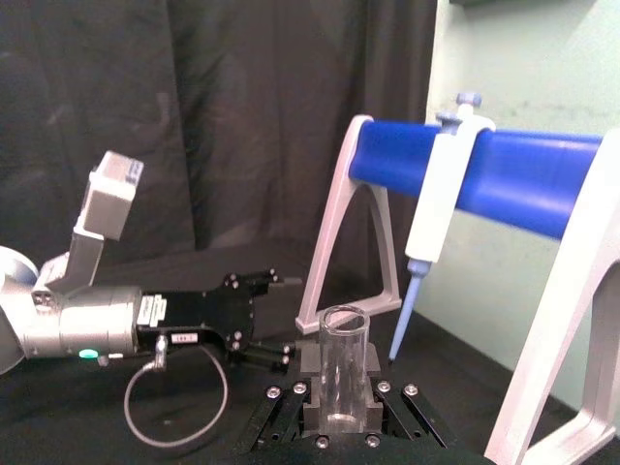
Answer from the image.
[request] Point (212, 422) or point (137, 20), farther from camera?
[reply] Point (137, 20).
[request] The test tube at pixel (344, 360) closer than 6 centimetres to the lens? Answer yes or no.
[reply] No.
[request] Who's closer to the camera, point (519, 35) or point (385, 305)?
[reply] Point (385, 305).
[request] Estimate the camera's range to point (424, 235).
[reply] 31.8 centimetres.
[request] Distance of point (421, 341) from the lens?
[reply] 49.4 centimetres.
[request] What is the depth value of point (235, 101)?
[reply] 71.8 centimetres.
